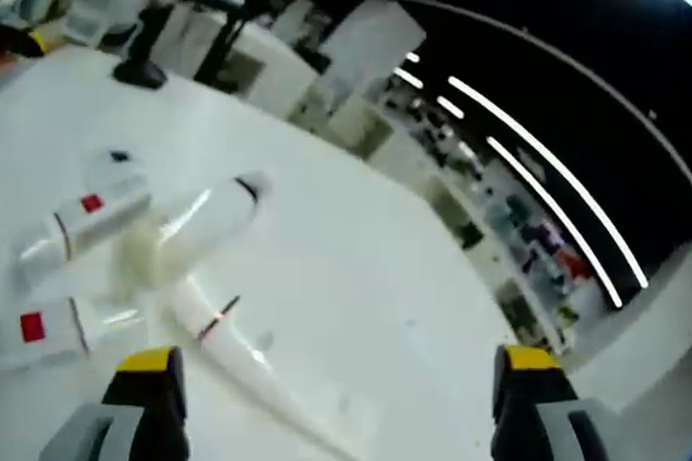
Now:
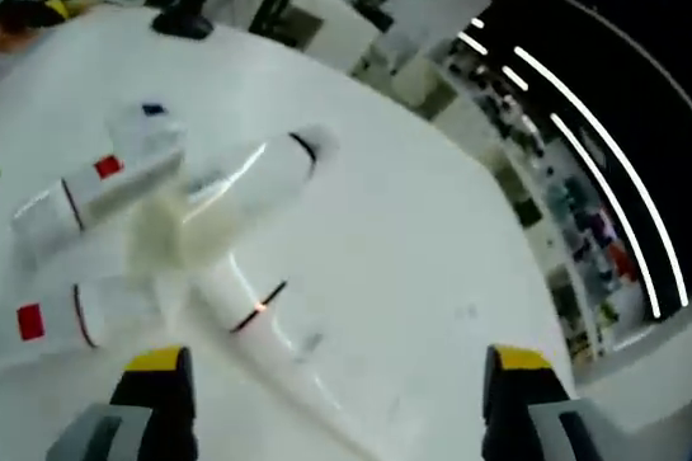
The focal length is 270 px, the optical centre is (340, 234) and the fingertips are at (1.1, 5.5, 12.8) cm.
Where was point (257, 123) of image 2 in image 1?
[208, 167]
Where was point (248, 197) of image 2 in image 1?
[203, 231]
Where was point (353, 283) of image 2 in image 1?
[297, 299]
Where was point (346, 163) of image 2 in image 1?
[287, 200]
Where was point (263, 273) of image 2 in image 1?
[219, 288]
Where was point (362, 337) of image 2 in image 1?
[310, 343]
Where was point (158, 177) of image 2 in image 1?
[133, 212]
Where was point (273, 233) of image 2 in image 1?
[225, 258]
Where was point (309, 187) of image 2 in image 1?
[255, 221]
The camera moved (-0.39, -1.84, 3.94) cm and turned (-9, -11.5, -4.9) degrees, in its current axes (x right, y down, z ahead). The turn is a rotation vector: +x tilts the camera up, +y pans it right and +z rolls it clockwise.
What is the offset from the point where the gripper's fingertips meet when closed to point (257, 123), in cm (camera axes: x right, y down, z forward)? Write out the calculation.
In image 1: (208, 167)
Lens distortion: too large to triangulate
Depth by eye: about 24.2 cm
Right of the camera: about -8.3 cm
Down from the camera: about -11.0 cm
Offset = (right, down, depth) - fingertips = (-8.3, -11.0, 24.2) - (1.1, 5.5, 12.8) = (-9.4, -16.5, 11.4) cm
Is that point where the fingertips would close? no
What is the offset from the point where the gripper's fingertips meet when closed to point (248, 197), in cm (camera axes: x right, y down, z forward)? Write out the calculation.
In image 1: (203, 231)
Lens distortion: too large to triangulate
Depth by eye: about 19.2 cm
Right of the camera: about -6.9 cm
Down from the camera: about -2.8 cm
Offset = (right, down, depth) - fingertips = (-6.9, -2.8, 19.2) - (1.1, 5.5, 12.8) = (-8.0, -8.3, 6.4) cm
Is that point where the fingertips would close? no
